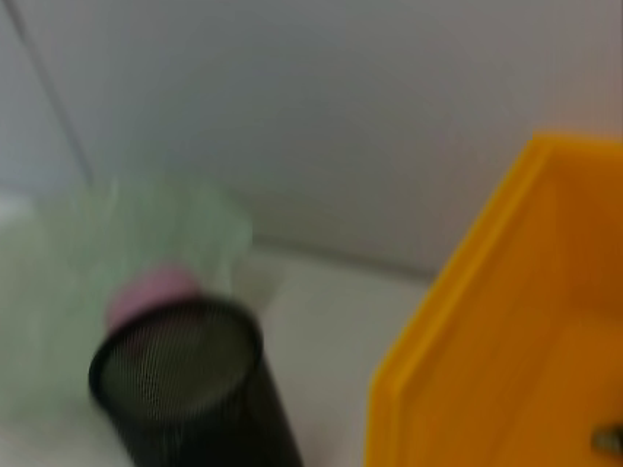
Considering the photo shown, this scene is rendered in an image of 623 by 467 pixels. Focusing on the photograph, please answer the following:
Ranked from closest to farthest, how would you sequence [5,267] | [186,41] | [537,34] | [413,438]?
1. [413,438]
2. [537,34]
3. [186,41]
4. [5,267]

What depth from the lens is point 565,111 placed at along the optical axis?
1.485 feet

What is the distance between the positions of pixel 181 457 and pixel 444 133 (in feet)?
0.748

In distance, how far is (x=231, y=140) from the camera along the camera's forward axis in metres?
0.578

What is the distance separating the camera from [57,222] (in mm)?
624

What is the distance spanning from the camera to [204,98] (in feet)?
1.853

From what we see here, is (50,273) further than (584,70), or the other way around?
(50,273)

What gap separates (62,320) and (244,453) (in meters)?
0.242

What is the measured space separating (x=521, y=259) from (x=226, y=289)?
178 millimetres

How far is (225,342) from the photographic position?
445 mm

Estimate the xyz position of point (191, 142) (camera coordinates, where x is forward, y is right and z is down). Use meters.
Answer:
(0.598, -0.082, -0.062)

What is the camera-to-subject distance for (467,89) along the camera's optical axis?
1.549 ft

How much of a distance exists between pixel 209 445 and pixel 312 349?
0.519 feet

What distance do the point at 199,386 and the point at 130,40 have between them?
0.764 ft

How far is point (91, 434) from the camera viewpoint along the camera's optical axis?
51.9cm

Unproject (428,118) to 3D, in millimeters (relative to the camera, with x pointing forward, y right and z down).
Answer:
(495, 65, -64)

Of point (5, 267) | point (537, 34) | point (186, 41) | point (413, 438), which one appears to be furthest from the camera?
point (5, 267)

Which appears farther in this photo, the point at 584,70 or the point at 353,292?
the point at 353,292

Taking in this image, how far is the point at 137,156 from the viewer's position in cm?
63.8

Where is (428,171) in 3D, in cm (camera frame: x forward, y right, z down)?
(51.7, 6.8, -3.6)

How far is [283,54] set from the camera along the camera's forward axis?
20.14 inches

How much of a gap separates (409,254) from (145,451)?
0.774ft
